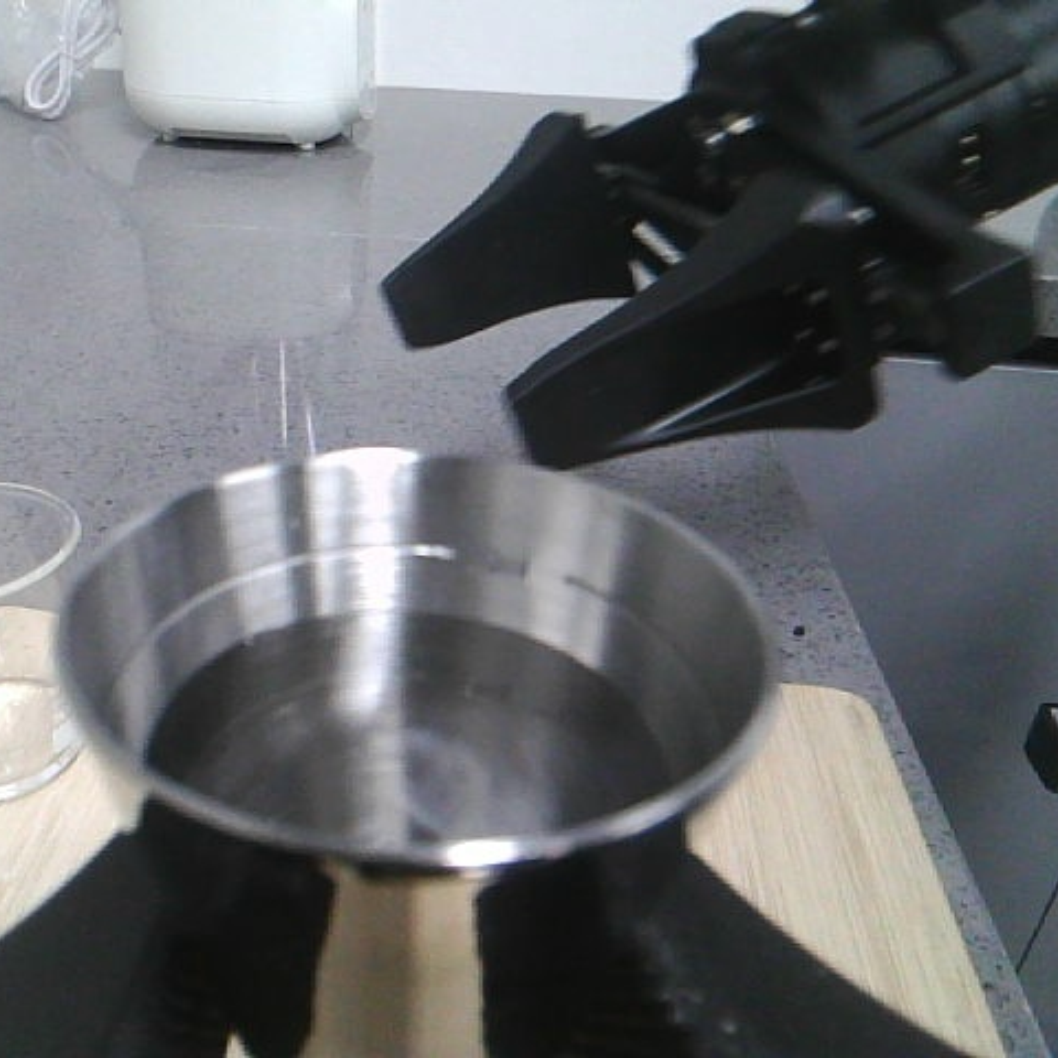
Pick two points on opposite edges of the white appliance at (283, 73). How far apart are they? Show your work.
Actual size: about 20.9 cm
Endpoints: (124, 73), (371, 73)
Size in the image = 371 - 124 = 247 px
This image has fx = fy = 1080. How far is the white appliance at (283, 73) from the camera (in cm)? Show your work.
Distance from the camera = focal length * actual size / size in the image = 1080 * 20.9 / 247 = 91.4 cm
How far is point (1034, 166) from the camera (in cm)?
25.5
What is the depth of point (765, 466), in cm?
46.1
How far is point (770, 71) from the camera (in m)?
0.245
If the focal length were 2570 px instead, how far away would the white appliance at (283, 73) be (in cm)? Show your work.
Distance from the camera = focal length * actual size / size in the image = 2570 * 20.9 / 247 = 217.5 cm
